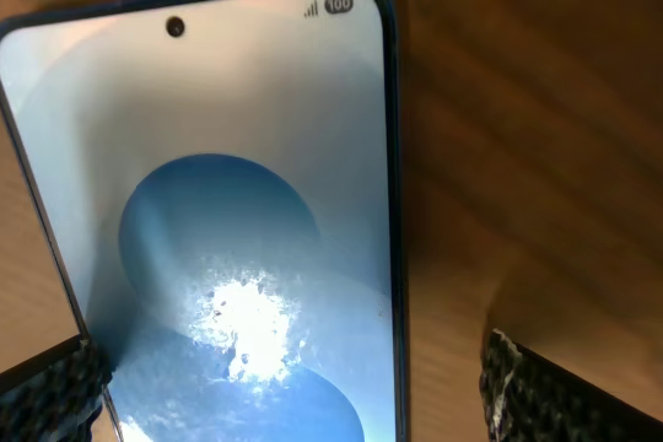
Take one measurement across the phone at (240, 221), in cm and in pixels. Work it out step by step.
Physical size ≈ 8.0 cm
Edge pixels: (44, 229), (399, 216)
Size in the image = sqrt((399 - 44)^2 + (229 - 216)^2) = 355 px
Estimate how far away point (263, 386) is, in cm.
9.7
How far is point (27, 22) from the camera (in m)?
0.077
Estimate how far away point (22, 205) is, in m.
0.090
